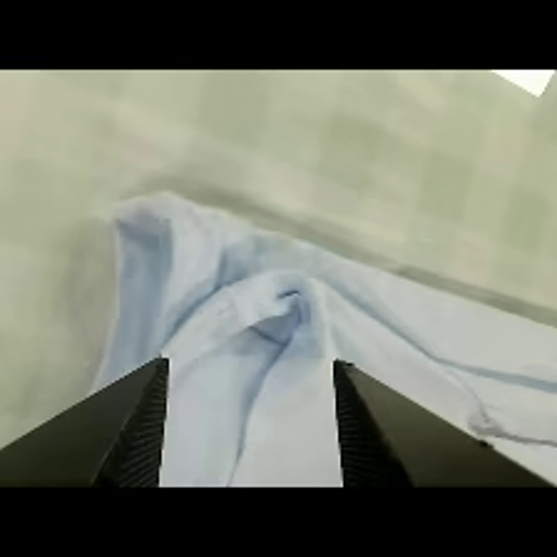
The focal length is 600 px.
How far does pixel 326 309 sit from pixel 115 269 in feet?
0.401

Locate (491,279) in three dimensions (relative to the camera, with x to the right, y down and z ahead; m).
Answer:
(0.160, -0.006, 0.414)

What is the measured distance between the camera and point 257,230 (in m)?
0.324

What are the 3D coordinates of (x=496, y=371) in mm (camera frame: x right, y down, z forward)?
(162, 58, 410)

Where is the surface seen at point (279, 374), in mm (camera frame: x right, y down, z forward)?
(11, 49, 340)

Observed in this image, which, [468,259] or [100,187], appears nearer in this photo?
[100,187]

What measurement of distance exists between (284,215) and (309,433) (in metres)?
0.129

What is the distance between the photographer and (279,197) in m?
0.341

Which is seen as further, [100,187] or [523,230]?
[523,230]

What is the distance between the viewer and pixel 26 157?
0.278 m

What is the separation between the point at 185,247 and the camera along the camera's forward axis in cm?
30.0

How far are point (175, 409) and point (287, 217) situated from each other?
12.4 cm

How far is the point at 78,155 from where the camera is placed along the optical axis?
0.945 feet

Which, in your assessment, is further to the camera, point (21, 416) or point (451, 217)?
point (451, 217)

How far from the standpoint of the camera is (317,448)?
353 millimetres

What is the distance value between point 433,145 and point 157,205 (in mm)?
191

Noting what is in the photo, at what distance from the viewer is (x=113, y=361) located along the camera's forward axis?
296 mm

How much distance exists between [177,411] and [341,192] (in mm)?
159

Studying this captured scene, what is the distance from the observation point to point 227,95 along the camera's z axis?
0.318 meters

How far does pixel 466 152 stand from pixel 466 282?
86mm

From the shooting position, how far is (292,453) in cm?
34.6
